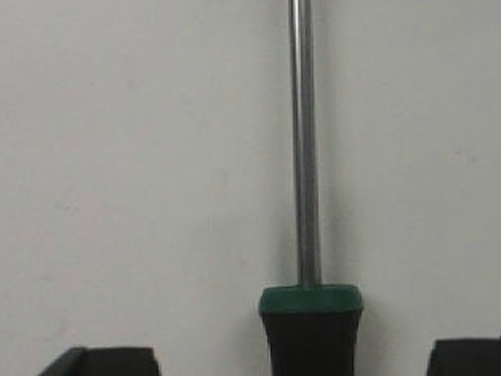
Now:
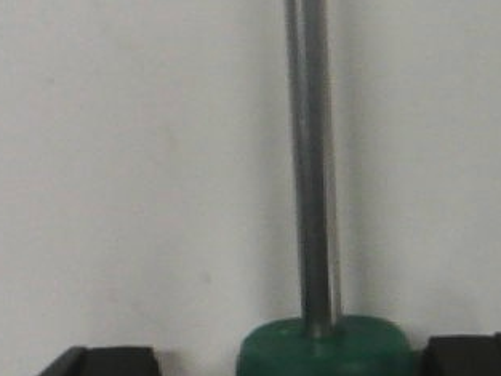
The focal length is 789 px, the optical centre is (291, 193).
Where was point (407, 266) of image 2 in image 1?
[369, 257]
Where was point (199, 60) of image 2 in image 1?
[253, 135]
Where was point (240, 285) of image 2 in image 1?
[271, 266]
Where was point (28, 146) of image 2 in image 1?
[153, 182]
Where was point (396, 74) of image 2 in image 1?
[363, 146]
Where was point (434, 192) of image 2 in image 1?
[385, 214]
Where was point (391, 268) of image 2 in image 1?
[359, 258]
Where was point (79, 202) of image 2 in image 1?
[179, 215]
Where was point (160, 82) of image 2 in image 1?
[230, 147]
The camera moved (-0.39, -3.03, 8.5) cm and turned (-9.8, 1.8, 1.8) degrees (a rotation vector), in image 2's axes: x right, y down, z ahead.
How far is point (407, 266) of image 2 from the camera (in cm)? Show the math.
Same point in image 1: (369, 257)
Lens distortion: small
Without the rotation = (369, 257) rotated by (9.8, -1.8, -1.8) degrees = (344, 120)
Disparity in y = 120 − 266 = -146 px
Pixels from centre = 120 − 193 = -73 px
Depth = (focal length × move down − pixels from centre × move ahead) / disparity = (789 × (-3.03) − (-73) × 8.5) / (-146) = (-2390.67 − (-620.5)) / (-146) = -1770.17 / (-146) = 12.1 cm
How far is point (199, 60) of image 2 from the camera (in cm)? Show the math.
Same point in image 1: (253, 135)
Lens distortion: small
Without the rotation = (253, 135) rotated by (9.8, -1.8, -1.8) degrees = (223, -2)
Disparity in y = -2 − 60 = -62 px
Pixels from centre = -2 − 193 = -195 px
Depth = (focal length × move down − pixels from centre × move ahead) / disparity = (789 × (-3.03) − (-195) × 8.5) / (-62) = (-2390.67 − (-1657.5)) / (-62) = -733.17 / (-62) = 11.8 cm
